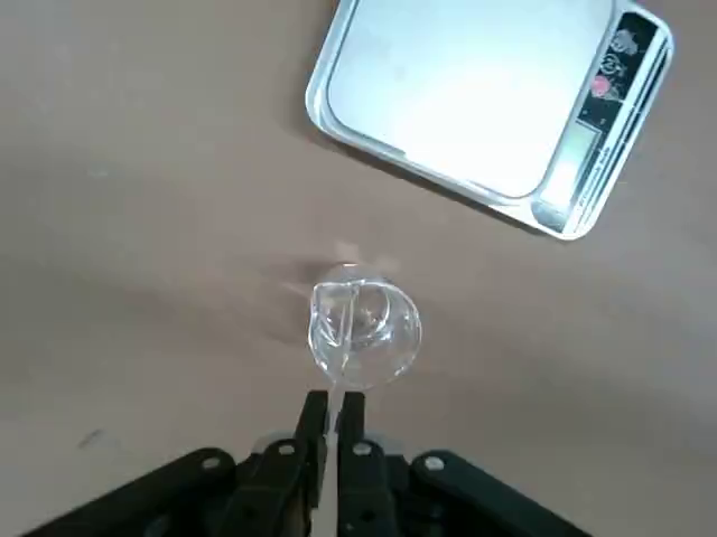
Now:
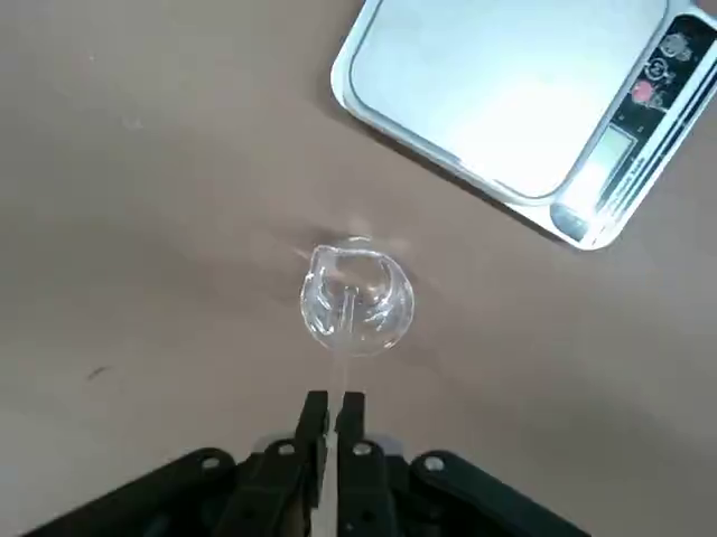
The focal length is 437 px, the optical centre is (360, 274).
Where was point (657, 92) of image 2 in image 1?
[612, 85]
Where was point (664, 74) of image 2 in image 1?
[617, 67]
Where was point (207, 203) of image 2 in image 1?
[190, 242]
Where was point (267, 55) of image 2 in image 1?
[234, 85]
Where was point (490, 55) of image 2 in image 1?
[459, 66]
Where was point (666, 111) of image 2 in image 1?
[622, 101]
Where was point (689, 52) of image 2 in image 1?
[635, 45]
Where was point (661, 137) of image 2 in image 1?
[621, 125]
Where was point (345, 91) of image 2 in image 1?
[323, 114]
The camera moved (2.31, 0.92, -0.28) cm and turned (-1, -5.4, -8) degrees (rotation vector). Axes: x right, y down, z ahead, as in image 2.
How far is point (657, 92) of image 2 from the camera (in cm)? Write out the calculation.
Same point in image 1: (612, 85)
Lens distortion: small
Corrected for the turn = (612, 85) rotated by (1, 5.4, 8) degrees = (699, 106)
Shift in x = 699 - 657 = 42 px
Pixels from centre = 699 - 360 = 339 px
Depth = (focal length * move right - pixels from centre * move ahead) / shift = (437 * 2.31 - 339 * (-0.28)) / 42 = (1009.47 - (-94.92)) / 42 = 1104.39 / 42 = 26.3 cm
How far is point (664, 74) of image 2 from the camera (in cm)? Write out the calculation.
Same point in image 1: (617, 67)
Lens distortion: small
Corrected for the turn = (617, 67) rotated by (1, 5.4, 8) degrees = (708, 87)
Shift in x = 708 - 664 = 44 px
Pixels from centre = 708 - 360 = 348 px
Depth = (focal length * move right - pixels from centre * move ahead) / shift = (437 * 2.31 - 348 * (-0.28)) / 44 = (1009.47 - (-97.44)) / 44 = 1106.91 / 44 = 25.2 cm
